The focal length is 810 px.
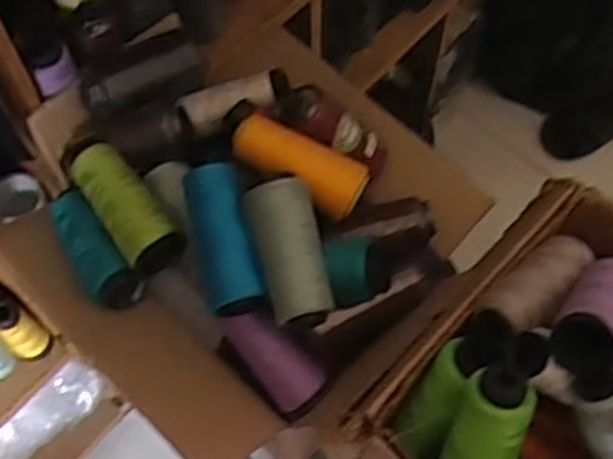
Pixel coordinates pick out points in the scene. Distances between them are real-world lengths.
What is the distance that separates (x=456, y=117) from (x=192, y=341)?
93.6 centimetres

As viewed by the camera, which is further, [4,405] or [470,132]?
[470,132]

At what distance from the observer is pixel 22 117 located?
688mm

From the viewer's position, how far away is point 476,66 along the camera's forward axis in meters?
1.47

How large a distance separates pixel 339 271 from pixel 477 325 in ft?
0.36

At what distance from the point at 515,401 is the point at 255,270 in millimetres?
206

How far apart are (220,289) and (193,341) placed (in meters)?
0.10

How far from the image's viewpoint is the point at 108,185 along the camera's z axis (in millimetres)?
635

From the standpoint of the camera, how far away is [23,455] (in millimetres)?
1170

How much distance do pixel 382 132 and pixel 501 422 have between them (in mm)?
302

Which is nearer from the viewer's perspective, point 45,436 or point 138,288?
point 138,288

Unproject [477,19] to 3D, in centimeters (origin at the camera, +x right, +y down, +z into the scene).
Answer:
(30.3, -37.2, 142.0)

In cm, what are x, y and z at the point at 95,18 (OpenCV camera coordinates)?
(-18.6, -18.7, 72.5)

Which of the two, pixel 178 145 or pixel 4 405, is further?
pixel 4 405

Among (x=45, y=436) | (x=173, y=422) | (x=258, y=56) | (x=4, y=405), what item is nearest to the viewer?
(x=173, y=422)

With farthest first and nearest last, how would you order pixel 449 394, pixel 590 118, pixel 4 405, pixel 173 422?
pixel 590 118 → pixel 4 405 → pixel 173 422 → pixel 449 394

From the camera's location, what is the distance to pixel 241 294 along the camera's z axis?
59.4cm

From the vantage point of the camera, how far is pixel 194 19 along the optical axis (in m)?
0.79

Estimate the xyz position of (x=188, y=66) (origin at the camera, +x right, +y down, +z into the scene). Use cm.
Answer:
(-10.1, -14.0, 70.0)

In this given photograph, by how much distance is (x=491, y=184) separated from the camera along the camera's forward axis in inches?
58.07

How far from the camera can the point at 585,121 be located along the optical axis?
1.45 m

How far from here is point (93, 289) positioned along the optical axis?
66.1 centimetres

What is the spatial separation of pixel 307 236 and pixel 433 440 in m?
0.18
